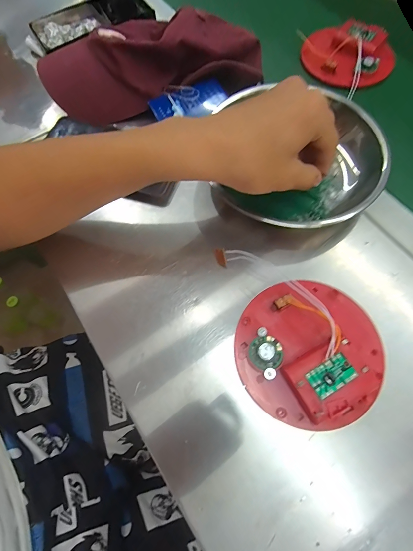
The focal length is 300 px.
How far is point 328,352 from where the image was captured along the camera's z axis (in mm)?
234

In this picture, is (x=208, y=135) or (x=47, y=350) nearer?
(x=208, y=135)

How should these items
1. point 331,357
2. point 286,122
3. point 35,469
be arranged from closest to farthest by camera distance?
point 286,122
point 331,357
point 35,469

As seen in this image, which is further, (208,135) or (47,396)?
(47,396)

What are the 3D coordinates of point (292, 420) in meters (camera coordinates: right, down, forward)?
(0.069, 0.115, 0.235)

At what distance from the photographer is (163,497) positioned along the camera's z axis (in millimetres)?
367

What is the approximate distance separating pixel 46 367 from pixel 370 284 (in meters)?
0.380

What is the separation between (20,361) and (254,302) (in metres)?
0.325

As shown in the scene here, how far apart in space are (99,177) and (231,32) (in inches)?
11.81

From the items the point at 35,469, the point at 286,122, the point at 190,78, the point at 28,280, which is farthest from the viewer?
the point at 28,280

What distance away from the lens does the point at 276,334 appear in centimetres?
26.3

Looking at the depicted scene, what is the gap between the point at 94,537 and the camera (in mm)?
325

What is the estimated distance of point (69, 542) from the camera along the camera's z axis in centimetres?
31.5

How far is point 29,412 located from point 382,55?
25.33 inches

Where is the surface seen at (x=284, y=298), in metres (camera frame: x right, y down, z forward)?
(0.069, 0.020, 0.262)

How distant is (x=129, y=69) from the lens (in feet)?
1.105

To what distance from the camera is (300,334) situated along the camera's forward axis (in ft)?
0.856

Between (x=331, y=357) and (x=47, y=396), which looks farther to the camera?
(x=47, y=396)

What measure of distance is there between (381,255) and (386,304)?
0.050m

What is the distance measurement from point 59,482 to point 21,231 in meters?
0.282

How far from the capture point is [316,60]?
412mm

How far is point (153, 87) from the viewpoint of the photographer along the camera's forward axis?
1.179 ft

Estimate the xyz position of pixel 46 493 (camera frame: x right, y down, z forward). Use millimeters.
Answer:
(-173, 235, 320)
